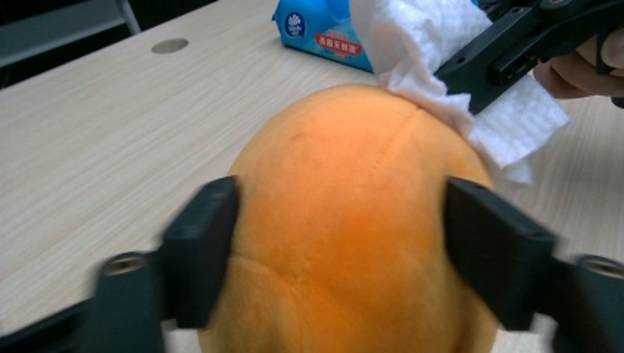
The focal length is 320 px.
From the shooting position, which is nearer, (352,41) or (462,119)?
(462,119)

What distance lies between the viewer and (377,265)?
0.075 metres

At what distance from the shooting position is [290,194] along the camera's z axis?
8.0cm

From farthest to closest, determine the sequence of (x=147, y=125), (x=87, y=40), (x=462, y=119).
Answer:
(x=87, y=40) → (x=147, y=125) → (x=462, y=119)

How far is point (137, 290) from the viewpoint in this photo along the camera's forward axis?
0.055 meters

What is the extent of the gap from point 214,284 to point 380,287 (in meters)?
0.038

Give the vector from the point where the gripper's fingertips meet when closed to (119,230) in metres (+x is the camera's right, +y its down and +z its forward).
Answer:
(-0.139, 0.030, 0.100)

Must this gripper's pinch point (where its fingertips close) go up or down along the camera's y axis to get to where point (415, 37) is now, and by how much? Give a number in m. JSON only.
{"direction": "up", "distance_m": 0.050}

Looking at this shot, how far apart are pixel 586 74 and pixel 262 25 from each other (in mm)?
399

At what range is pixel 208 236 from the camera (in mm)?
68

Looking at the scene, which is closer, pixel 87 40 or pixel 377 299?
pixel 377 299

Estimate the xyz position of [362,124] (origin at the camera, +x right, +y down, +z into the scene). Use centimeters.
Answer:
(1.4, -1.4, 8.6)

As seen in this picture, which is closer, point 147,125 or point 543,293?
point 543,293

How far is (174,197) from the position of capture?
0.230 meters

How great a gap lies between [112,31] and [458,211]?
2.142m

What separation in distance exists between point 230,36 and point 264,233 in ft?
1.396

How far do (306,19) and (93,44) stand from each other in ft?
6.183

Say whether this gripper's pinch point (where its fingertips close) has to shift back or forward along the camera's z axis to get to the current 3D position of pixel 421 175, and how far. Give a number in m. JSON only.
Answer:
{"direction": "back", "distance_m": 0.029}

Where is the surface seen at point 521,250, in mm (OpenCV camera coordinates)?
(42, 15, 63)

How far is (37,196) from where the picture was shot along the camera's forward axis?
0.790ft

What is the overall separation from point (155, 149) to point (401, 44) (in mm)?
234

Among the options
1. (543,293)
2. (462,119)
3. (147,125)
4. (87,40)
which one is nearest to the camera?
(543,293)

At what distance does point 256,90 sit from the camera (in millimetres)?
329

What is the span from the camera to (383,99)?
0.350ft

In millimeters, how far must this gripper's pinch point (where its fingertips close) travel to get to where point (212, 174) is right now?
158

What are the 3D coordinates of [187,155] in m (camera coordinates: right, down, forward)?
(-0.101, -0.017, 0.263)

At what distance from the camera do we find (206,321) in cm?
7.0
